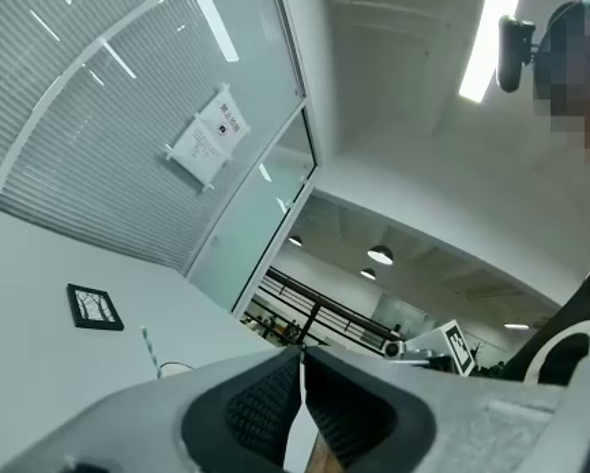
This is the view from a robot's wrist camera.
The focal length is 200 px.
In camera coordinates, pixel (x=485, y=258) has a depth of 1.78 m.
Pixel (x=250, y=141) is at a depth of 1.28 m.
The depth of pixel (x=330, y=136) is 2.23 m.
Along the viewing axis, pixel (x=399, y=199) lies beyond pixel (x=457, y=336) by 2.02 m.
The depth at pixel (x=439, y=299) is 4.41 m.
